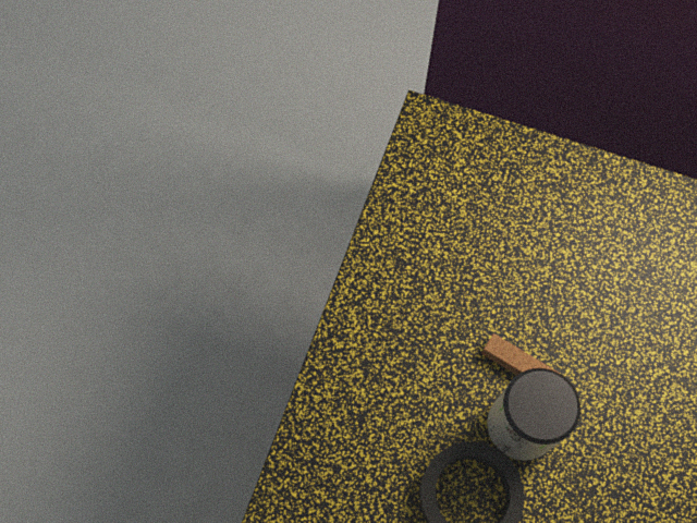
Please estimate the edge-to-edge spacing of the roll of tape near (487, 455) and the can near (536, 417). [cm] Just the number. 0.5
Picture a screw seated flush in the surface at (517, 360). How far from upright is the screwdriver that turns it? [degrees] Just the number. 1
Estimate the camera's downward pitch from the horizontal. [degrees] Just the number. 69
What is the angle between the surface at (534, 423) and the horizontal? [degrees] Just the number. 0
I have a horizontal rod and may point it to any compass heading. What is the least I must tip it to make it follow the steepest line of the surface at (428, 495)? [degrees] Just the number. 0
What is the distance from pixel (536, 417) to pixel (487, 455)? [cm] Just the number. 9.6
